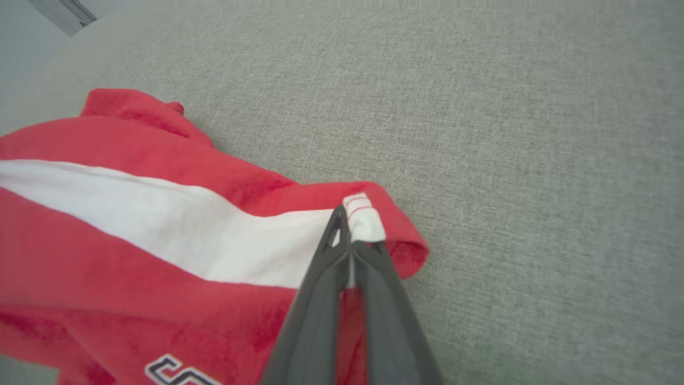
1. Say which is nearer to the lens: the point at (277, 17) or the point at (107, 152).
The point at (107, 152), it seems.
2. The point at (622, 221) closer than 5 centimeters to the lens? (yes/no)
No.
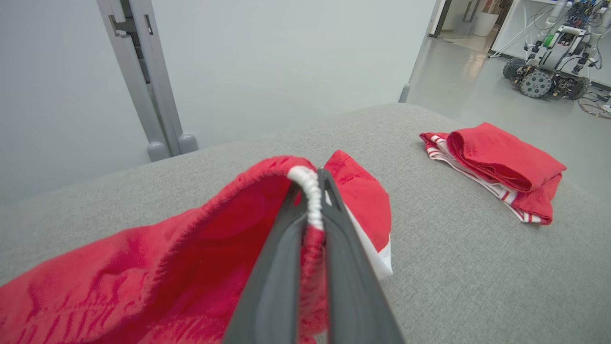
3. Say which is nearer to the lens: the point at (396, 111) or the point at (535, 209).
The point at (535, 209), it seems.
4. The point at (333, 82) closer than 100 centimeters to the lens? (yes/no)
Yes.
